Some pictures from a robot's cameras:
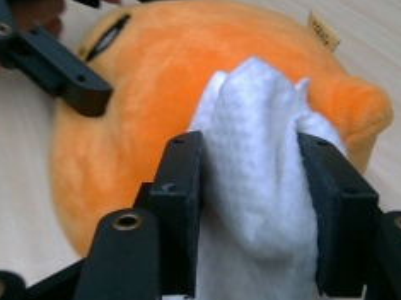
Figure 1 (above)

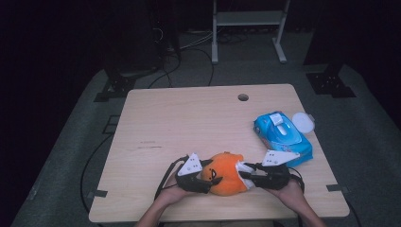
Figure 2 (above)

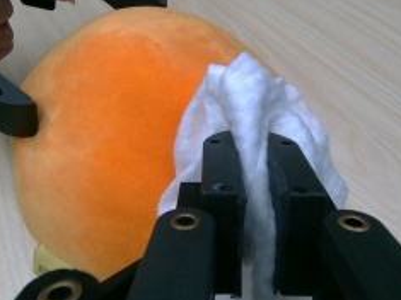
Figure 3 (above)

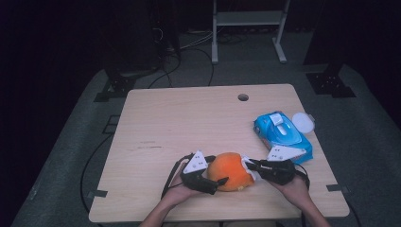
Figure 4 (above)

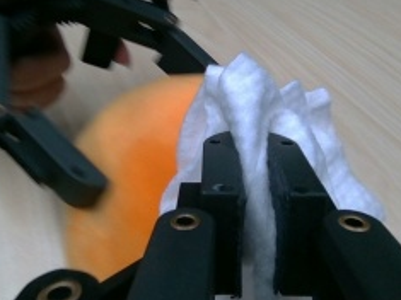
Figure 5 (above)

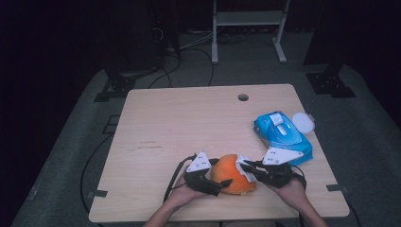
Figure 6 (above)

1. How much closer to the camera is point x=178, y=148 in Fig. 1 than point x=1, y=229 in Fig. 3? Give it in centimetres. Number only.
11.1
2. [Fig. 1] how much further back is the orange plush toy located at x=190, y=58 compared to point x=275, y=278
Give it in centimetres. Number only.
5.0
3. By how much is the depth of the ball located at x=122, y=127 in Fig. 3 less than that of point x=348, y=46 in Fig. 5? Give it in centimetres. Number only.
22.0
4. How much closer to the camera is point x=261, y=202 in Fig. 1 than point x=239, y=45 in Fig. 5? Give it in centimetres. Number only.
25.7
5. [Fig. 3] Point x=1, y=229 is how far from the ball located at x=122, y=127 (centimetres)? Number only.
12.6
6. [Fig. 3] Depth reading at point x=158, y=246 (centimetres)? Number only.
6.2
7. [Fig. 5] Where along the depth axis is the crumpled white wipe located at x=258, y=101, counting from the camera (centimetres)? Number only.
10.8
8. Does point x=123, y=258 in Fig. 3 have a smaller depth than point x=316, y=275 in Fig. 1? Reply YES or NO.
NO
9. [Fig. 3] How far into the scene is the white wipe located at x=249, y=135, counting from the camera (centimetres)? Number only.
9.6
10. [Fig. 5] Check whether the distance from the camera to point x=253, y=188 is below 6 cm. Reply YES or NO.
NO
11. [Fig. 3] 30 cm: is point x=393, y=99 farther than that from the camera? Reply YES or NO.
NO
